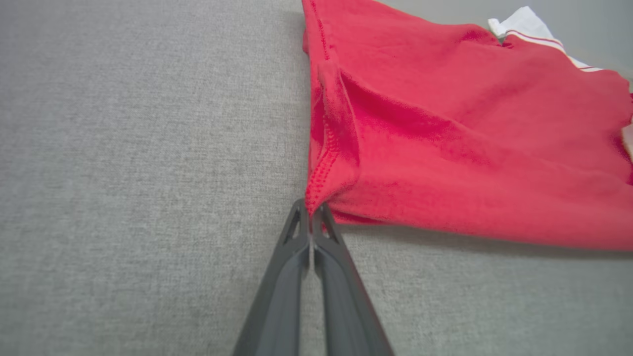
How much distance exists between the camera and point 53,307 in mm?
87

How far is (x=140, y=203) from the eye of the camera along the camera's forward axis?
0.11 meters

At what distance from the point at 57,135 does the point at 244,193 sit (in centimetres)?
10.5

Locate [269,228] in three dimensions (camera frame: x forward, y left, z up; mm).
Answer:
(117, 23, -19)

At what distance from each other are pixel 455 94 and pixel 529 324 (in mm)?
158

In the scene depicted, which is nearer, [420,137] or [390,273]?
[390,273]

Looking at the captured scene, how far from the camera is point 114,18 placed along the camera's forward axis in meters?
0.18

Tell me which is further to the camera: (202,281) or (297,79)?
(297,79)

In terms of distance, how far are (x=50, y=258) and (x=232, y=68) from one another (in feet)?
0.47

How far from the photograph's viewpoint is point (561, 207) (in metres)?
0.14

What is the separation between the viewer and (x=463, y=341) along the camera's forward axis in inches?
4.23

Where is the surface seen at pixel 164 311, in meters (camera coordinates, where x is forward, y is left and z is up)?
(0.094, 0.061, -0.049)

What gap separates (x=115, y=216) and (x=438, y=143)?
0.18 meters

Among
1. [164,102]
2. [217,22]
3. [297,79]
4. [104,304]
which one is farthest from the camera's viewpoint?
[217,22]

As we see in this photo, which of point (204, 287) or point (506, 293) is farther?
point (506, 293)

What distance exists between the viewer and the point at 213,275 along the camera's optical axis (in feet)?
0.34

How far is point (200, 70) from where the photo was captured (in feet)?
0.53

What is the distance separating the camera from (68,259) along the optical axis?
9.6cm

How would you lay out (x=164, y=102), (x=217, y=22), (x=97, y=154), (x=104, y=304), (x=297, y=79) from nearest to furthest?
(x=104, y=304) → (x=97, y=154) → (x=164, y=102) → (x=297, y=79) → (x=217, y=22)

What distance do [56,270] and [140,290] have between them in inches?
1.42

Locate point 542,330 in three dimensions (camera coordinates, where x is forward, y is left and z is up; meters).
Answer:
(0.116, -0.115, -0.072)

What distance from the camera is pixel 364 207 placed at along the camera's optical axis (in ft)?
0.41

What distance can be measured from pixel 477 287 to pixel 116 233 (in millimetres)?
174
